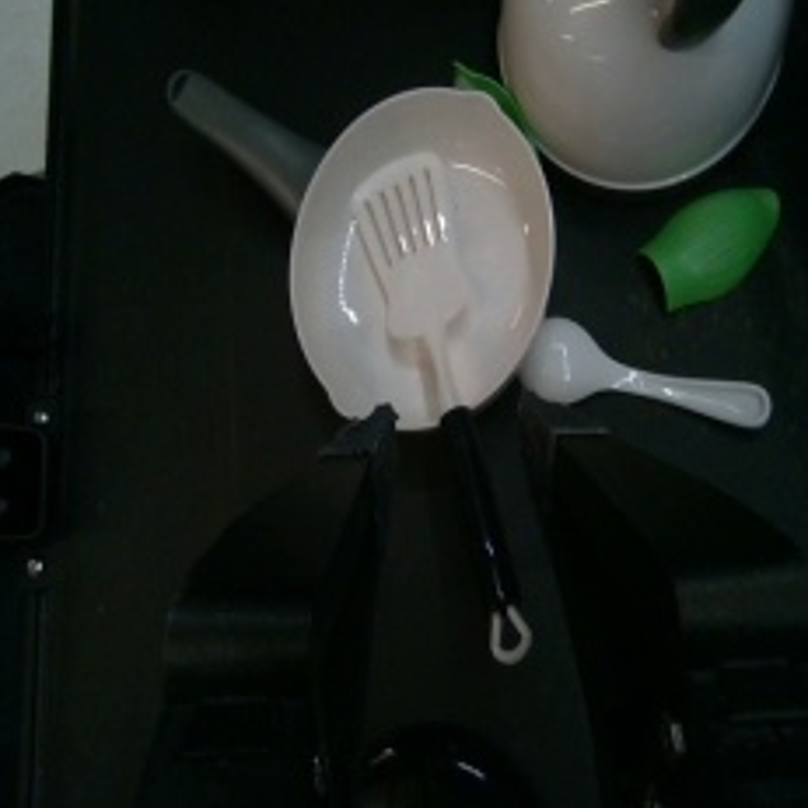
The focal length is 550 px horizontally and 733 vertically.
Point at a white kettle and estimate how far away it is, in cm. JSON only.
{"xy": [648, 36], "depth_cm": 20.4}
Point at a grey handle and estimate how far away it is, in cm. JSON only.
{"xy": [232, 124], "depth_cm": 28.5}
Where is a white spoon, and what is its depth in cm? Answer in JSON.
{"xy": [568, 362], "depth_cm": 24.0}
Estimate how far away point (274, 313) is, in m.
0.29
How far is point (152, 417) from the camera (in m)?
0.29
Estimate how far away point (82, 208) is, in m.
0.33
